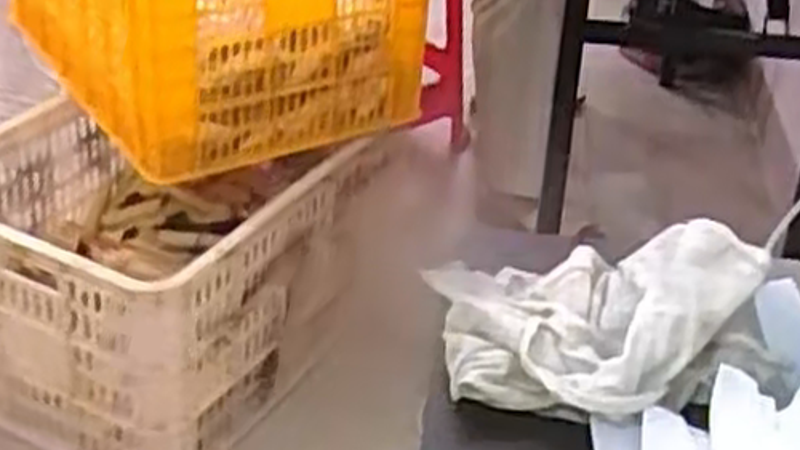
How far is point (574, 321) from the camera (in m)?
0.547
